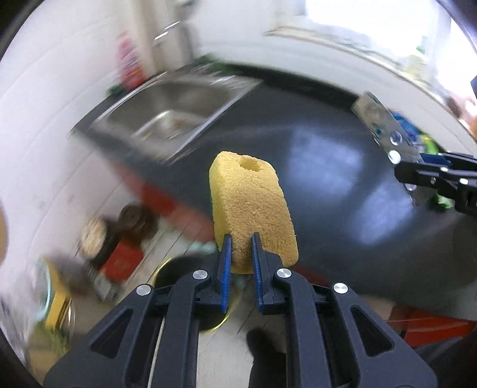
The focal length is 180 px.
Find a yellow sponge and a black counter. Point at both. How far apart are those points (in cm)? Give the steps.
Yellow sponge: pixel (250, 209), depth: about 14.2 cm
Black counter: pixel (328, 167), depth: about 31.0 cm
Offset in the image plane: about 16.9 cm
Depth offset = 31.0 - 14.2 = 16.8 cm
Straight-line distance = sqrt(offset in the image plane^2 + depth offset^2) = sqrt(16.9^2 + 16.8^2) = 23.8 cm
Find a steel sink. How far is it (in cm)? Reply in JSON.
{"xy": [176, 113], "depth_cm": 70.8}
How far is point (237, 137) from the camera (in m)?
0.362
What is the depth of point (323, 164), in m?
0.314
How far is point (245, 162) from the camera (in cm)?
17.9
